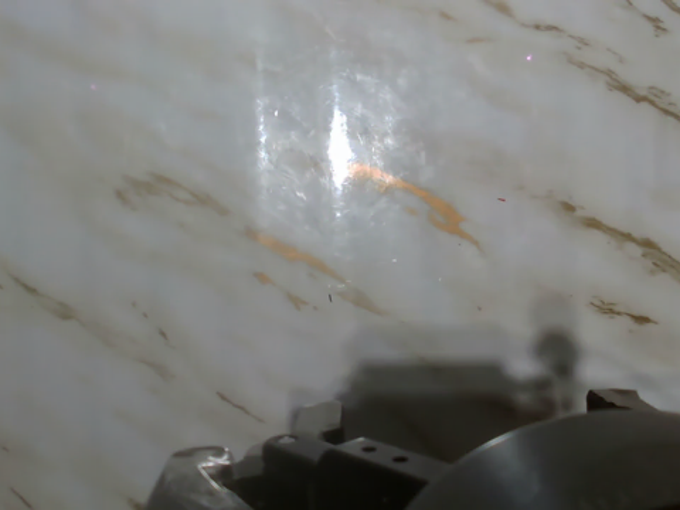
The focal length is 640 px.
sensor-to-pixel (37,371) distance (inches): 17.0
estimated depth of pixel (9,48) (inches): 16.9
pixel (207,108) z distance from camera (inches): 16.8
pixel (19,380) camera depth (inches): 17.0
